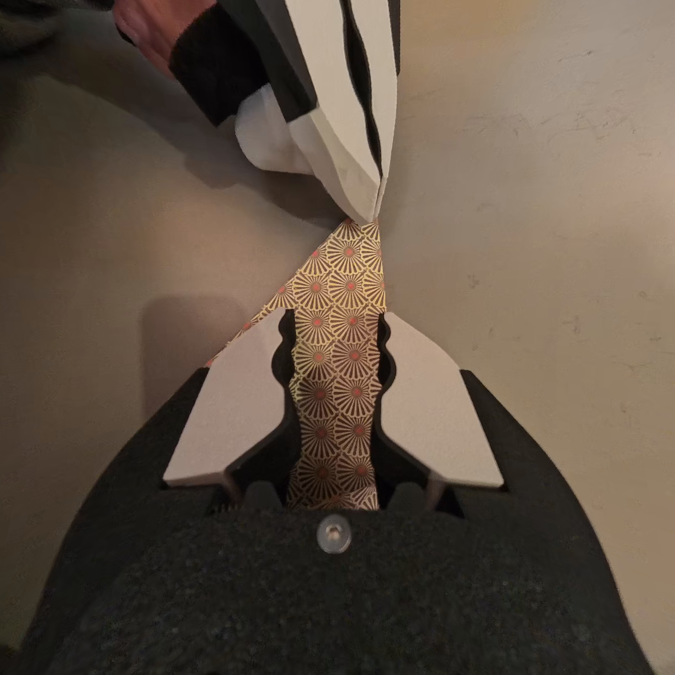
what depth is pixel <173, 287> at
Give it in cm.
14.6 centimetres
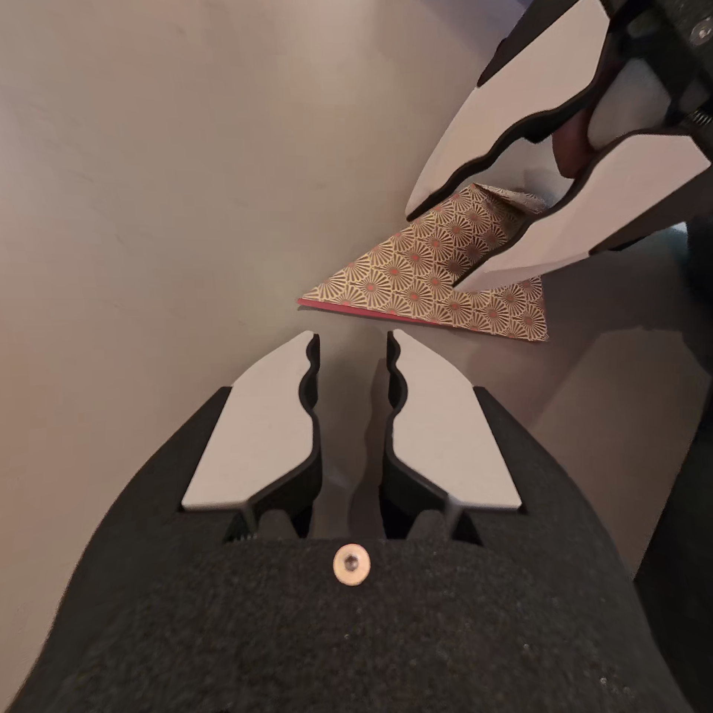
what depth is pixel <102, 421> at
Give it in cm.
12.6 centimetres
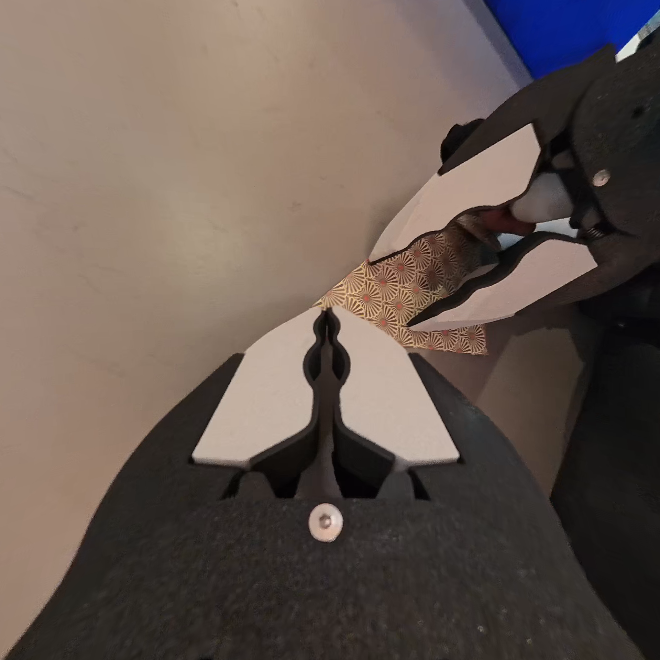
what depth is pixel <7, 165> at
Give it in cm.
11.0 centimetres
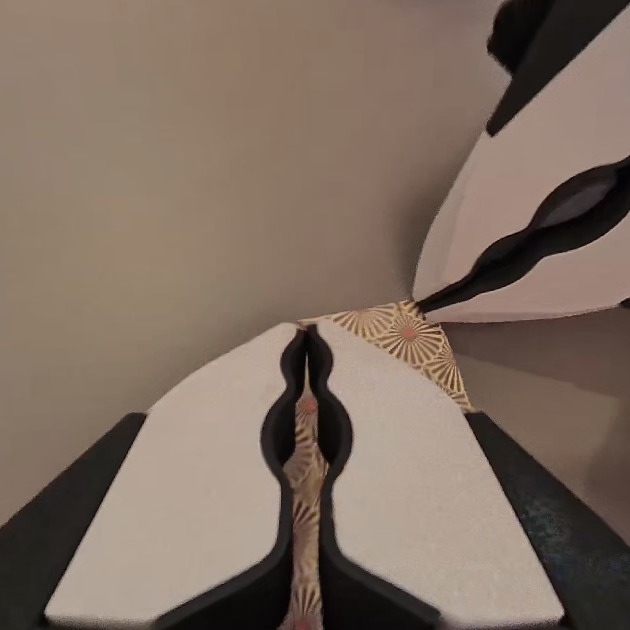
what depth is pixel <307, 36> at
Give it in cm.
21.0 centimetres
